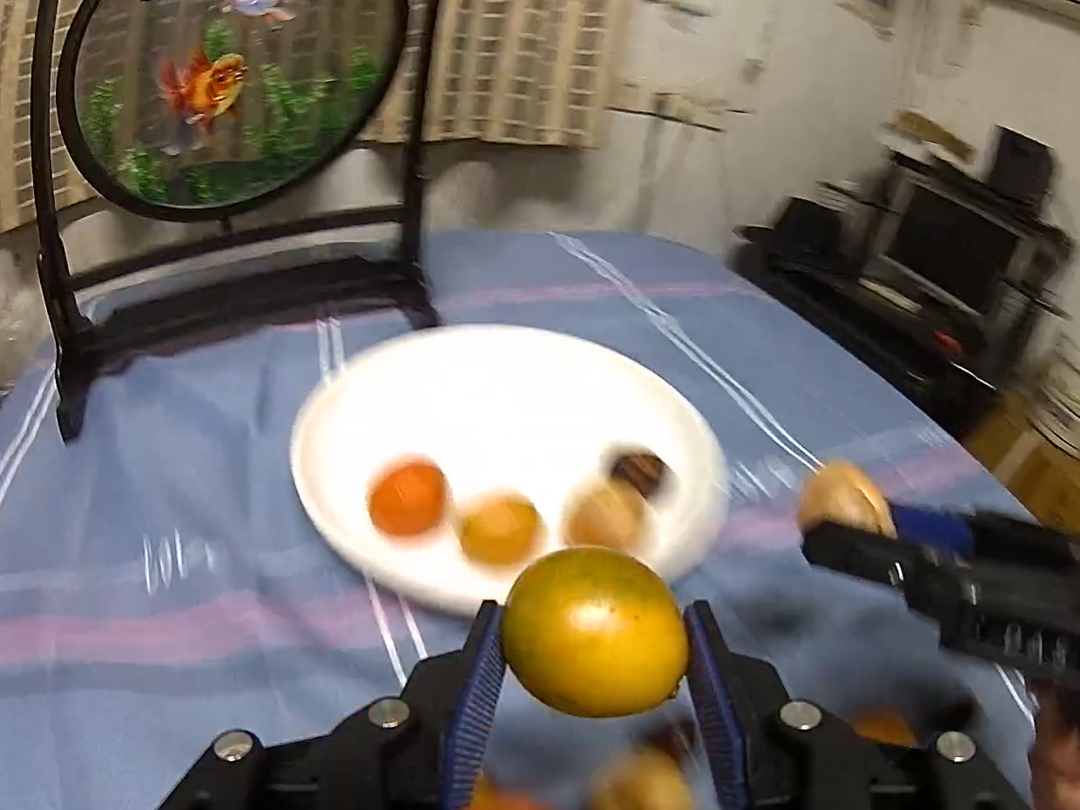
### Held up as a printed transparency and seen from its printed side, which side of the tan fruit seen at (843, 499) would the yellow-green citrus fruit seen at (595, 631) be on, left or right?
left

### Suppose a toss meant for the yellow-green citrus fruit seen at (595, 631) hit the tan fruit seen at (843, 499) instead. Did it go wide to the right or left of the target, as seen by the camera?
right

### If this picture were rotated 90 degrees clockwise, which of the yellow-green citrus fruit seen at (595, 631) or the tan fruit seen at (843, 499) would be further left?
the yellow-green citrus fruit

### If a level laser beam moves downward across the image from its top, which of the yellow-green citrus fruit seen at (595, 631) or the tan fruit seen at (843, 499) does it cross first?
the tan fruit

